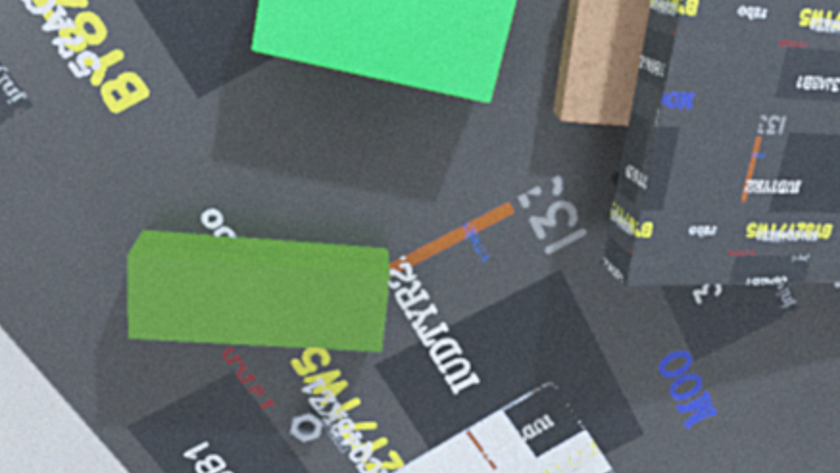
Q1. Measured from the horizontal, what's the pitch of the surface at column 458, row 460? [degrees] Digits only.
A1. 0

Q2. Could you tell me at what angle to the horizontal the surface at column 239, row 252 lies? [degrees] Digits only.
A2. 90

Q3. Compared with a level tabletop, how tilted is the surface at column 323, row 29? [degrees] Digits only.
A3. 0

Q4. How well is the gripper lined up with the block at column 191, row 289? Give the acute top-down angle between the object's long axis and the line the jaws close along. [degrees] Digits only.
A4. 8

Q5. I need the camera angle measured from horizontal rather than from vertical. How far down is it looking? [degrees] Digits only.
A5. 68

